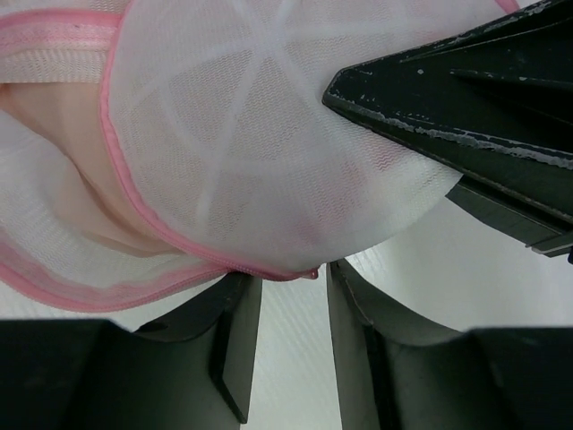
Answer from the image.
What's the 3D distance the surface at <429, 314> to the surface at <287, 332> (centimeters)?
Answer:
around 9.7 cm
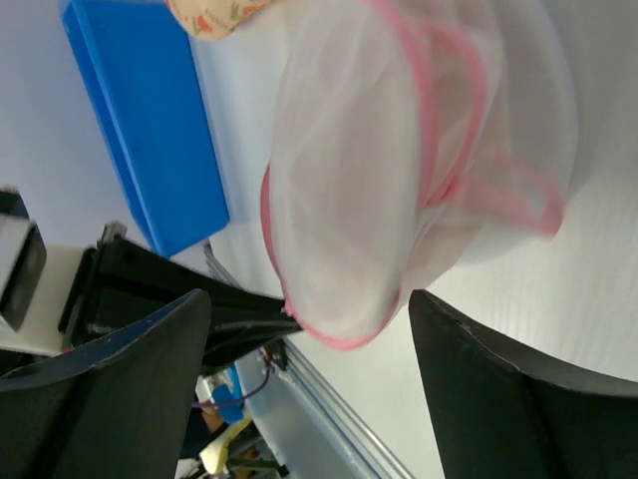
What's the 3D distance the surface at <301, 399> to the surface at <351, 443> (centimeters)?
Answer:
around 15.5 cm
